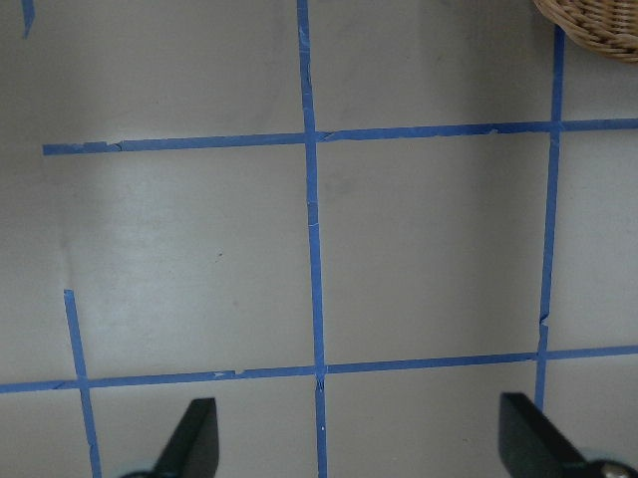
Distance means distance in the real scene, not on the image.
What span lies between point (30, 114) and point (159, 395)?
11.91 inches

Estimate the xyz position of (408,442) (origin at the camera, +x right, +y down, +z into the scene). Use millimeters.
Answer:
(95, 224, 509)

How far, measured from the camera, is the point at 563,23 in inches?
14.09

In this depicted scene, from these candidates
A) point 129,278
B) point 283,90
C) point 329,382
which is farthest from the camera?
point 329,382

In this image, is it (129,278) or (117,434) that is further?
(117,434)

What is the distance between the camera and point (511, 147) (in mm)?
447

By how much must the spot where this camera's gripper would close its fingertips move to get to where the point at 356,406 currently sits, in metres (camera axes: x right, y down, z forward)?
(0.026, 0.122, 0.337)

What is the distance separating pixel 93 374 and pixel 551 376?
485 millimetres

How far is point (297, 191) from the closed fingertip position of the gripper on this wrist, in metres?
0.31

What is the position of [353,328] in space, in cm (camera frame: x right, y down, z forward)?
(3.3, 9.2, 47.9)

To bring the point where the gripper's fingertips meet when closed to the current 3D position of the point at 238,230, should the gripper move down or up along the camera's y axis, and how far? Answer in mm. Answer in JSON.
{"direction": "up", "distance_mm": 66}

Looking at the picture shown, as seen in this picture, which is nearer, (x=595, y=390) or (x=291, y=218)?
(x=291, y=218)

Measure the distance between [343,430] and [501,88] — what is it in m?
0.39

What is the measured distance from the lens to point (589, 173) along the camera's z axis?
17.95 inches

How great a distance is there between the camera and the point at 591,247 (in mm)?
472

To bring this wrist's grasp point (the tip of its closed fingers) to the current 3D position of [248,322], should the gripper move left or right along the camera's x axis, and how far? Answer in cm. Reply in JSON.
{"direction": "left", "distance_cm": 8.6}

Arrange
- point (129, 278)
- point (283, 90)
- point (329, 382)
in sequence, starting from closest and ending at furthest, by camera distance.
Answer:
point (283, 90)
point (129, 278)
point (329, 382)

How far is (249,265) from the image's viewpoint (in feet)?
1.51

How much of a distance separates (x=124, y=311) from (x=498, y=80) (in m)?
0.43

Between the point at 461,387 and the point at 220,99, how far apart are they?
1.259ft

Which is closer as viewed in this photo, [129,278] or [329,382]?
[129,278]

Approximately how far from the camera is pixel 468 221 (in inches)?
18.13

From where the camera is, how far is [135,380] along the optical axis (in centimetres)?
48.1

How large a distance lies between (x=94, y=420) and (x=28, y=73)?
0.35 meters

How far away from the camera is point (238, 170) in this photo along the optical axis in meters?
0.44

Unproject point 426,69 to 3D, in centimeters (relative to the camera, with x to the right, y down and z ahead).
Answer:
(9.7, -15.8, 42.9)

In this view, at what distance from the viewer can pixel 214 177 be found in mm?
442
